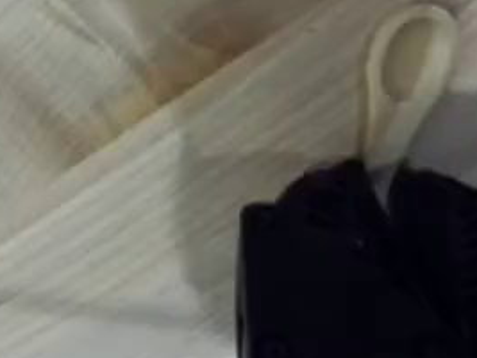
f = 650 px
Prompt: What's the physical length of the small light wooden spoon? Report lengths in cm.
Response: 5.2 cm

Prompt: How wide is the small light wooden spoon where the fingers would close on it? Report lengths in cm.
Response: 2.5 cm

